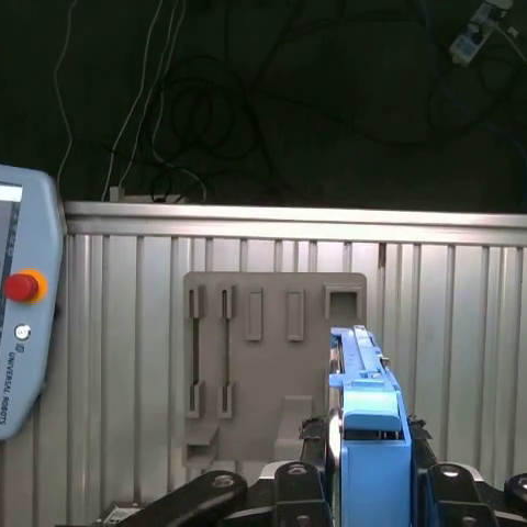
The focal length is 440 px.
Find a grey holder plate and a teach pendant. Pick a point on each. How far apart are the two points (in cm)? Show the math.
Grey holder plate: pixel (275, 361), depth ≈ 49.2 cm
Teach pendant: pixel (11, 309), depth ≈ 46.0 cm
Difference in the image plane ≈ 28.6 cm
Depth difference = 49.2 − 46.0 = 3.2 cm
Distance = √(difference in the image plane² + depth difference²) = √(28.6² + 3.2²) = 28.8 cm
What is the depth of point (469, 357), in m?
0.502
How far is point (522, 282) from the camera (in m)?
0.500
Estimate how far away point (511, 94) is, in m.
1.295
